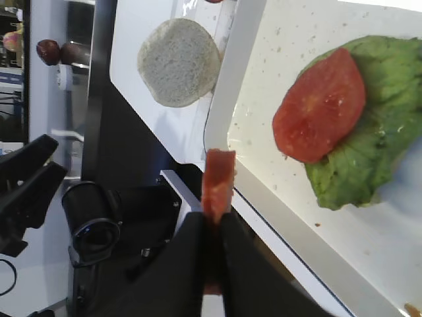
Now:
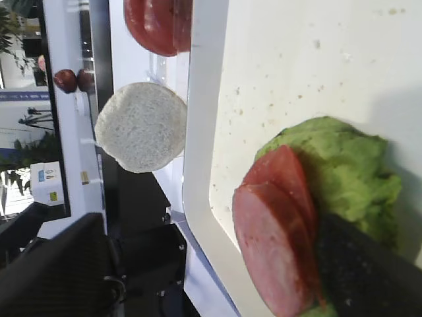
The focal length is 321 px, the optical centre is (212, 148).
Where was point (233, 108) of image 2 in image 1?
[270, 48]
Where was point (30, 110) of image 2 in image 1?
out of view
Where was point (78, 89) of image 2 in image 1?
[60, 63]
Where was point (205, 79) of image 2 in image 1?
[247, 21]
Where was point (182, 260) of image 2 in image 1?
[174, 217]
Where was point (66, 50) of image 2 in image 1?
[50, 24]
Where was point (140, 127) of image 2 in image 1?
[176, 62]
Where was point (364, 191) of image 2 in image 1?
[406, 72]
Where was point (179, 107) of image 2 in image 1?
[212, 50]
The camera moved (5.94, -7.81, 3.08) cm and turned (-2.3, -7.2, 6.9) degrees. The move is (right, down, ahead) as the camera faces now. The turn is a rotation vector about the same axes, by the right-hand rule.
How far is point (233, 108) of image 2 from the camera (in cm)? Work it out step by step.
Match in image 1: (270, 48)
Lens distortion: small
Without the rotation = (270, 48) rotated by (2.3, 7.2, -6.9) degrees = (300, 21)
Shift in y = 21 − 108 = -87 px
Pixels from centre = 21 − 148 = -127 px
Depth = (focal length × move down − pixels from centre × move ahead) / shift = (321 × (-7.81) − (-127) × 3.08) / (-87) = (-2507.01 − (-391.16)) / (-87) = -2115.85 / (-87) = 24.3 cm
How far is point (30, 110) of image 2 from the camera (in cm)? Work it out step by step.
Match in image 1: out of view, so can't triangulate
Estimated depth ≈ 464.1 cm
